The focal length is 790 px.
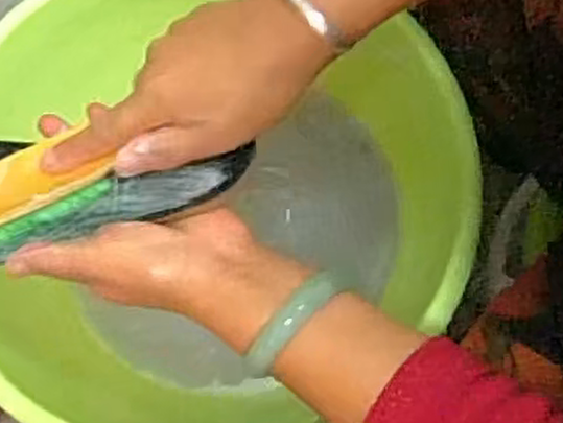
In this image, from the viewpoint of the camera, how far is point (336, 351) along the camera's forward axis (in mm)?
364

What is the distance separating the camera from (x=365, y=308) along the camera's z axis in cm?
37.4

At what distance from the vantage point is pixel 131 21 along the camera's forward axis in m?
0.602

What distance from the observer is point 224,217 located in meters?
0.402

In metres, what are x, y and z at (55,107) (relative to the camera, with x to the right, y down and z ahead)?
(-0.168, -0.079, 0.619)

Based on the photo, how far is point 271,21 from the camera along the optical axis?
380 mm

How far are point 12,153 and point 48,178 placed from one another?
1.58 inches

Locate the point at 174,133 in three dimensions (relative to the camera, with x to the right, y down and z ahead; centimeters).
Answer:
(-5.1, -3.9, 39.7)

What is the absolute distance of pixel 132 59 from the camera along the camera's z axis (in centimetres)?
62.6

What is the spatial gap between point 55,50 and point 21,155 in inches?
7.29

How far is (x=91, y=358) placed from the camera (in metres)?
0.597

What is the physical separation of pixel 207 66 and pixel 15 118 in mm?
269

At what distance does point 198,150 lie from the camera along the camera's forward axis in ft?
1.302

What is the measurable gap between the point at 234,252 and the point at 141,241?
4.5cm

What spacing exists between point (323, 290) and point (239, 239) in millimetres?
49

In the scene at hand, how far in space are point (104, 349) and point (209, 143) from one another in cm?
26.8

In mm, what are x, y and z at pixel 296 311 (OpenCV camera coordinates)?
(8, 48, 377)

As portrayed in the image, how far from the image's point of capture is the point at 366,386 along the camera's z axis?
35.4cm
